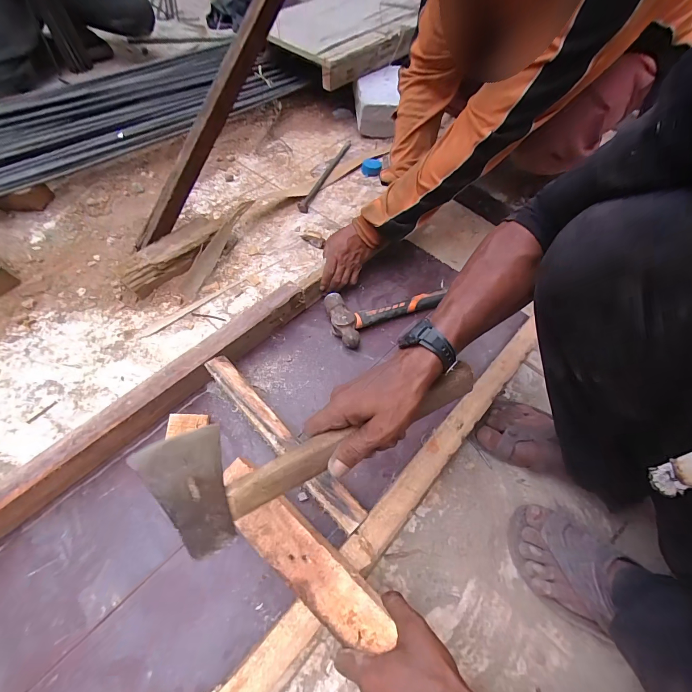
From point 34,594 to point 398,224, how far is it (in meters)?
0.757

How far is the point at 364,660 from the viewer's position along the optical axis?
325 millimetres

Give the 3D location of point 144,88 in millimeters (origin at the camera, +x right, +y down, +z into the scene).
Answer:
(-594, -760, 989)

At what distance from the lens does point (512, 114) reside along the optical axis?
1.616 feet

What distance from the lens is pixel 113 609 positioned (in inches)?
16.23

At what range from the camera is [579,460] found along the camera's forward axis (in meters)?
0.465

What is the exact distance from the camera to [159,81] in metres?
1.025

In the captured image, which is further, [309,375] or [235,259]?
[235,259]

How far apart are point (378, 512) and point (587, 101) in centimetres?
69.4

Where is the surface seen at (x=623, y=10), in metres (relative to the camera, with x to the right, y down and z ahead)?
(0.338, -0.409, 0.409)

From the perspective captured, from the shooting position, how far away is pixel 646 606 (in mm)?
287

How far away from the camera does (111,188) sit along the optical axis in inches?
34.15

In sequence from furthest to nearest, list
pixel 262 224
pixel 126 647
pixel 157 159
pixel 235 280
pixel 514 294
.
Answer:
pixel 157 159, pixel 262 224, pixel 235 280, pixel 126 647, pixel 514 294

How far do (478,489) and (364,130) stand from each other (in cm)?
100.7

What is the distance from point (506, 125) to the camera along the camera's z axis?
0.502 metres

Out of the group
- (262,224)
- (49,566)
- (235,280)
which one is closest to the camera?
(49,566)

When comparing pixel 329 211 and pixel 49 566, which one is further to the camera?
pixel 329 211

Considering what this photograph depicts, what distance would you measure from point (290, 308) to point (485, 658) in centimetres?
58.4

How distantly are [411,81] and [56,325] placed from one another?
0.826m

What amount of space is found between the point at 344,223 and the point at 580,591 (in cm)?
80.0

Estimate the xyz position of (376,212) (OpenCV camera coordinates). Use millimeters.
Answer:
(55, -246, 615)

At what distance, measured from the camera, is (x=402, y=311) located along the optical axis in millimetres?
643
